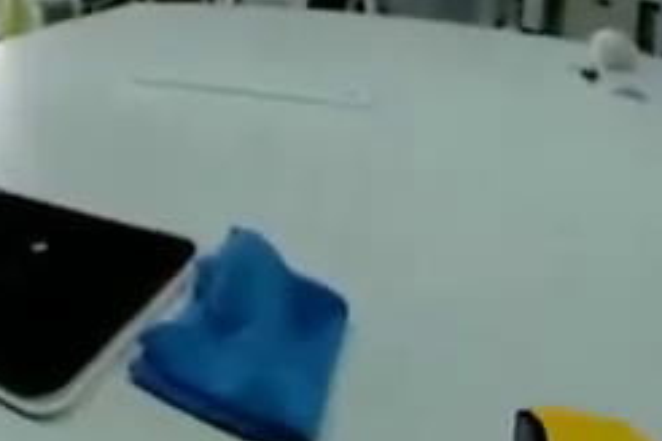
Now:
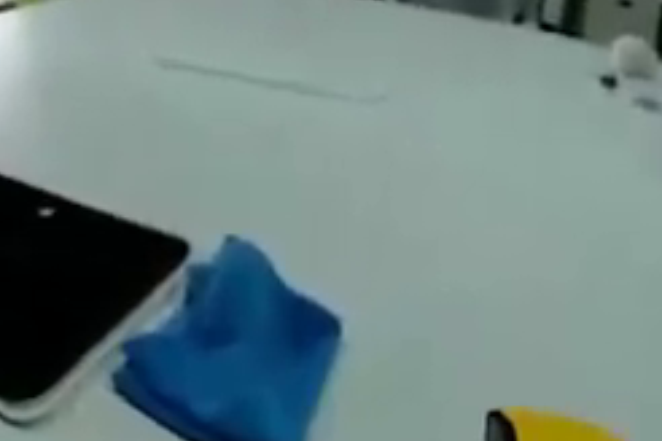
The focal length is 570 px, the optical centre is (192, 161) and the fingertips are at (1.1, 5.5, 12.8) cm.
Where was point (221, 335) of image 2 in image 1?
[232, 322]
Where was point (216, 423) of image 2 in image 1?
[234, 403]
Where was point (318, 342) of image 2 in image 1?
[327, 323]
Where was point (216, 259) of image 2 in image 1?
[222, 251]
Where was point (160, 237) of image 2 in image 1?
[165, 239]
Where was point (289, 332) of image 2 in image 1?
[297, 315]
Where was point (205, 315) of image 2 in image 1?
[215, 305]
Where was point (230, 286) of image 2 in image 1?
[236, 276]
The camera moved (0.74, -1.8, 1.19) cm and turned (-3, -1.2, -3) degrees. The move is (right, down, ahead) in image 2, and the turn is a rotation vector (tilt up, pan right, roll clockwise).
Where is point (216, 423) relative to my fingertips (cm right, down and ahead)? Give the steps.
Match in image 1: (234, 403)
Lens distortion: too large to triangulate
Depth ≈ 22.2 cm
Right of the camera ≈ 1.0 cm
Down from the camera ≈ 11.0 cm
From the fingertips = (right, down, depth) − fingertips = (1.0, 11.0, 22.2) − (1.1, 5.5, 12.8) = (-0.1, 5.5, 9.4) cm
Between the fingers? no
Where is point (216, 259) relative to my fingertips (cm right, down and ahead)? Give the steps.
Match in image 1: (222, 251)
Lens distortion: small
With the camera's turn undone = (222, 251) rotated by (3, 1.2, 3) degrees = (230, 222)
Parallax in y = 222 − 259 = -37 px
Pixels from centre = 222 − 161 = 61 px
Depth = (focal length × move down − pixels from centre × move ahead) / parallax = (570 × (-1.8) − 61 × 1.19) / (-37) = (-1026 − 72.59) / (-37) = -1098.59 / (-37) = 29.7 cm
Right of the camera = (x − centre x) × depth / focal length = (216 − 192) × 29.7 / 570 = 1.3 cm
Down from the camera = (y − centre y) × depth / focal length = (259 − 161) × 29.7 / 570 = 5.1 cm
From the fingertips = (right, down, depth) − fingertips = (1.3, 5.1, 29.7) − (1.1, 5.5, 12.8) = (0.2, -0.4, 16.9) cm
Between the fingers? no
